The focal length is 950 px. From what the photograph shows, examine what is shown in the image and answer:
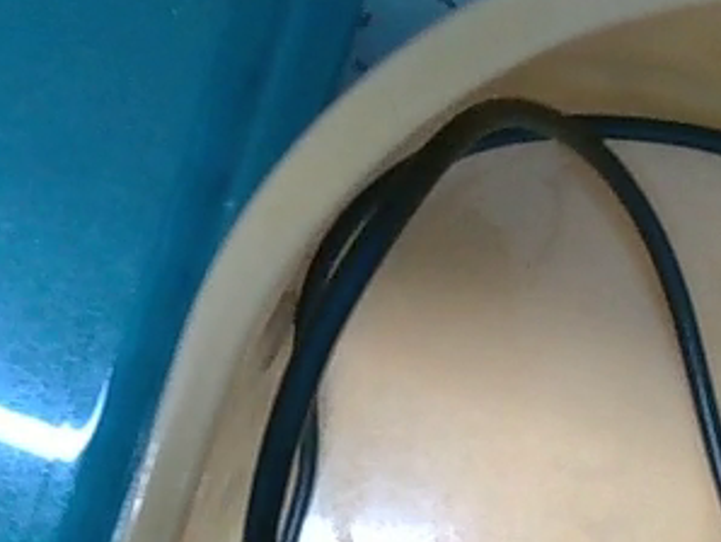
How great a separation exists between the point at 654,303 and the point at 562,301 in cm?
1.3

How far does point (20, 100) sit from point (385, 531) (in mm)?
88

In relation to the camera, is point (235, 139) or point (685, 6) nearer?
point (685, 6)

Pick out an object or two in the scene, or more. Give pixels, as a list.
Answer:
- black cable [272, 477]

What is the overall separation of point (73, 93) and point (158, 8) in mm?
18

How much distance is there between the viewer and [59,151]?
0.14m

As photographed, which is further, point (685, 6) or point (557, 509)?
point (557, 509)

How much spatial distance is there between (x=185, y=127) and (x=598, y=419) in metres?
0.08

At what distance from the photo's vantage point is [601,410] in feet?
0.48

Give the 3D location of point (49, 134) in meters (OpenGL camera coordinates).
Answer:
(-0.047, 0.021, -0.141)

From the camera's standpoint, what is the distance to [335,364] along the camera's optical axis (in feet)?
0.48

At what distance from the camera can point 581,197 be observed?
14.1 cm

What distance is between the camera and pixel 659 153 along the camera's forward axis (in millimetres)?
140

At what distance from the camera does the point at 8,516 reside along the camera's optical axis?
0.15 meters

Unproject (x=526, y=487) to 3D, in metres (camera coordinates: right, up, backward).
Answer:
(0.026, -0.034, -0.150)

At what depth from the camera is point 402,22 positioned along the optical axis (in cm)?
14.1

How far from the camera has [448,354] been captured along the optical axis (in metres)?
0.14
